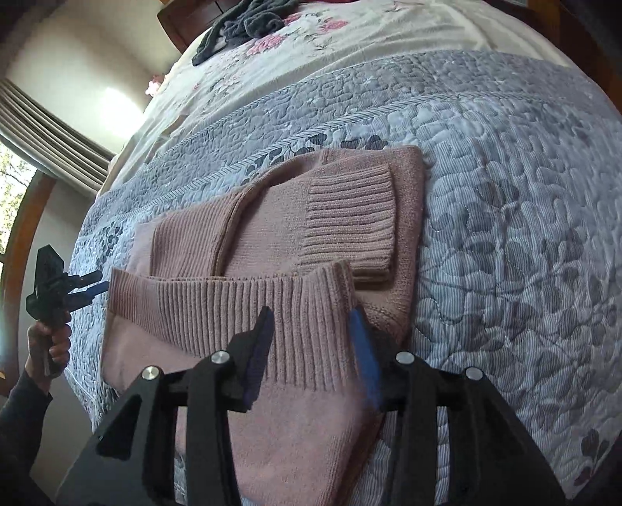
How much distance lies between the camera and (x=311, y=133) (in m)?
0.274

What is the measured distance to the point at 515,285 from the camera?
11.7 centimetres

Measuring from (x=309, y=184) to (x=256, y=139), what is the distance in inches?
7.92

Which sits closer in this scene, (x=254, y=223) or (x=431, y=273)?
(x=431, y=273)

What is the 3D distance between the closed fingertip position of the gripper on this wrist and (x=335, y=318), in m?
0.013

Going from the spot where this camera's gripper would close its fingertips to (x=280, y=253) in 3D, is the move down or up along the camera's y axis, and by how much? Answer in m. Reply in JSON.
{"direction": "up", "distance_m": 0.038}

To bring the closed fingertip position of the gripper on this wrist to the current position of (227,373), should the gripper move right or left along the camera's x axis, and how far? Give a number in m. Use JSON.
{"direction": "left", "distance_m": 0.030}

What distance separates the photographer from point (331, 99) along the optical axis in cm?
28.4

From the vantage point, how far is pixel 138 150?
62.8 centimetres

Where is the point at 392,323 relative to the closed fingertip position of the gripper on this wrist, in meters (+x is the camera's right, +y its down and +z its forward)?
(0.047, 0.004, 0.005)

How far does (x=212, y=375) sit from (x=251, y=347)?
0.067 ft

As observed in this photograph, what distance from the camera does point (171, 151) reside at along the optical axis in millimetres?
483

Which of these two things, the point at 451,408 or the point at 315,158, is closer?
the point at 451,408

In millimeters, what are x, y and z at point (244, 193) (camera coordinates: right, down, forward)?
(-71, -66, 238)

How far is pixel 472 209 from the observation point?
5.75 inches

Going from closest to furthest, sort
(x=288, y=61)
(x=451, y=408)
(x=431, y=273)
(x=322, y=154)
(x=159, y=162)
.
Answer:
(x=451, y=408), (x=431, y=273), (x=322, y=154), (x=288, y=61), (x=159, y=162)

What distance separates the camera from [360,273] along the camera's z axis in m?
0.154

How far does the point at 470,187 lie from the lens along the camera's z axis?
150 mm

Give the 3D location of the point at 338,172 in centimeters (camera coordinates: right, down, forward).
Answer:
(2.4, -7.5, 20.4)

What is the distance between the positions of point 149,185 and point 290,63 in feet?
1.481

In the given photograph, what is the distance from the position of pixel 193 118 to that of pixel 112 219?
38.0 centimetres

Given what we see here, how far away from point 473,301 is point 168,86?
149.2cm

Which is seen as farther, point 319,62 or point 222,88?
point 222,88

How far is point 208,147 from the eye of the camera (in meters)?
0.434

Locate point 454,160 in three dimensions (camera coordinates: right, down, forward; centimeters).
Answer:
(11.9, -7.9, 16.2)

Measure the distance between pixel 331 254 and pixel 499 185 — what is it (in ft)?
0.490

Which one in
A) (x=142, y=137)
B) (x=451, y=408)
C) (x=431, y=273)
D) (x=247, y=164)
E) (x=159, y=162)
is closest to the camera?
(x=451, y=408)
